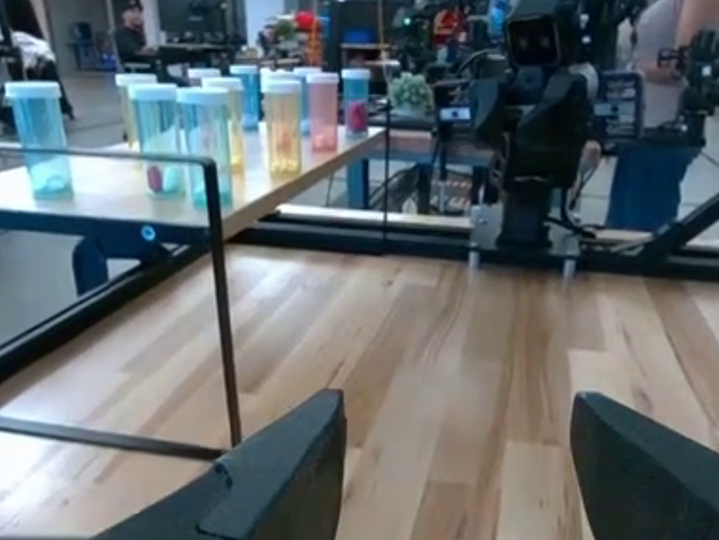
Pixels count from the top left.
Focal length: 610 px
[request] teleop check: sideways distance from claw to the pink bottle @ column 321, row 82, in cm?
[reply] Around 8.8 centimetres to the left.
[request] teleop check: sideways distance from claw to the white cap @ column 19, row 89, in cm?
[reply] Around 22.1 centimetres to the left.
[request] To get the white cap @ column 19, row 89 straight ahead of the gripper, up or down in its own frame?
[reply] Shift up.
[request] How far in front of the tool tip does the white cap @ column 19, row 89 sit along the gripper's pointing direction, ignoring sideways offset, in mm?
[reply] 246 millimetres ahead.
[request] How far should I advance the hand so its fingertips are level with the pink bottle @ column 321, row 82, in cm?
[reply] Estimated 43.2 centimetres.
